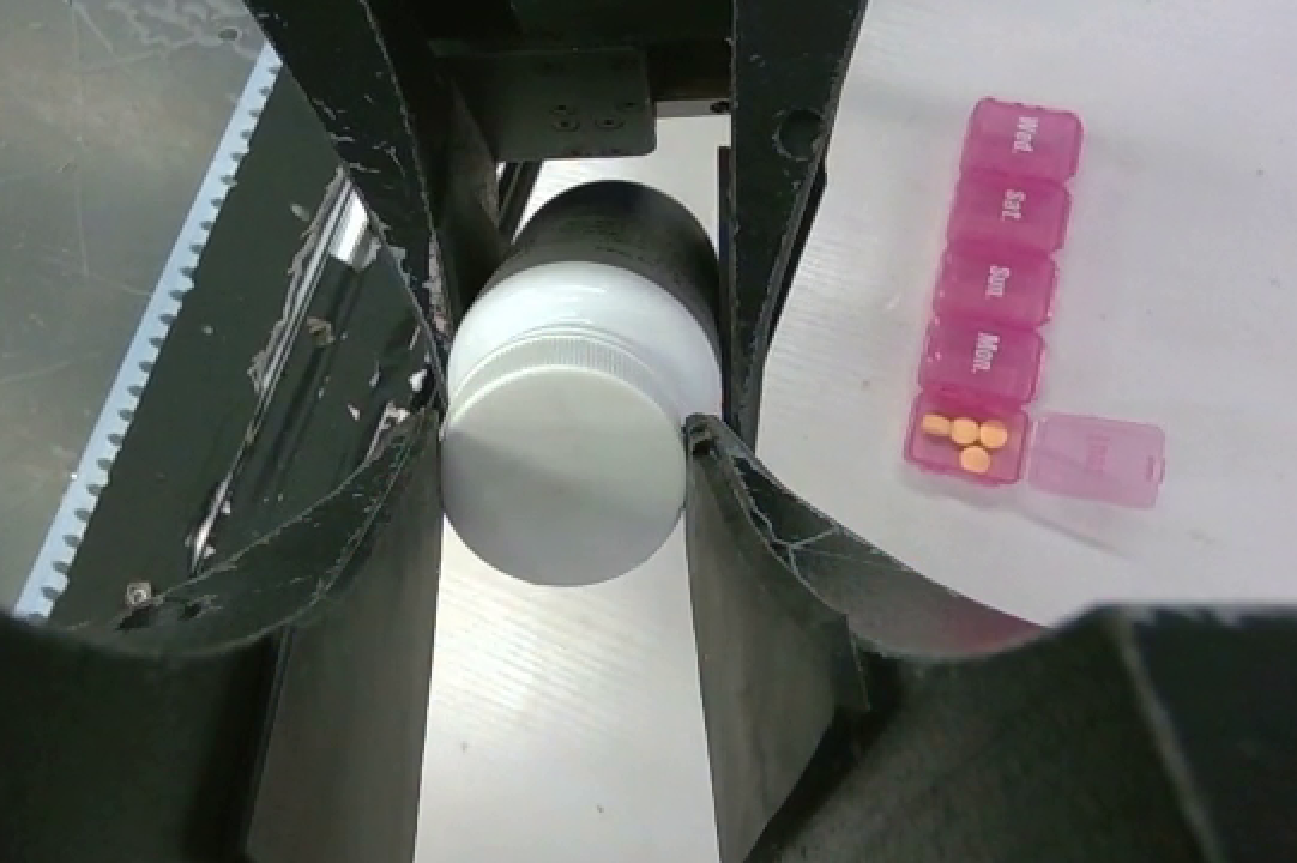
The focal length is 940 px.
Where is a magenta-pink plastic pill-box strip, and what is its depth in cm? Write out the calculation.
Pixel: (993, 296)
Edges: (961, 477), (1027, 107)
Size in the image = sqrt((1027 - 961)^2 + (477 - 107)^2) = 376 px
Physical size ≈ 13.9 cm
Distance = focal length * physical size / size in the image = 940 * 13.9 / 376 = 34.8 cm
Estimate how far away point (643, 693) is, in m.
0.338
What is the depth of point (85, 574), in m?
0.370
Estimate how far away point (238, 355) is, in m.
0.384
